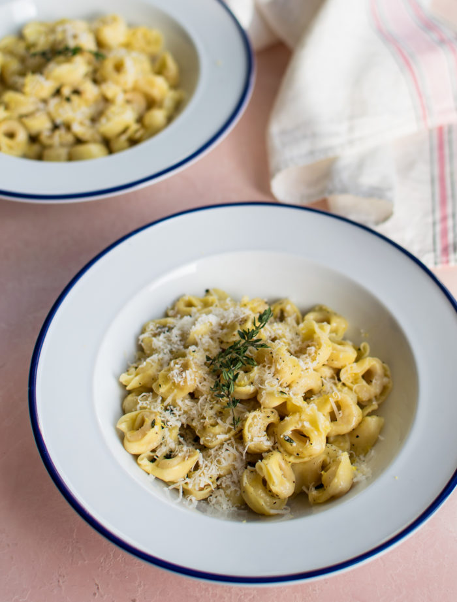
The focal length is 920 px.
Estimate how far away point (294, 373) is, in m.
0.49
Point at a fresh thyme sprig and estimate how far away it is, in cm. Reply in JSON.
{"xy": [236, 362], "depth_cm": 49.4}
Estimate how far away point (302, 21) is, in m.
0.72
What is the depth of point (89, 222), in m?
0.62
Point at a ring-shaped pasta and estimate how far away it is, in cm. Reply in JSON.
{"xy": [170, 465], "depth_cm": 47.6}
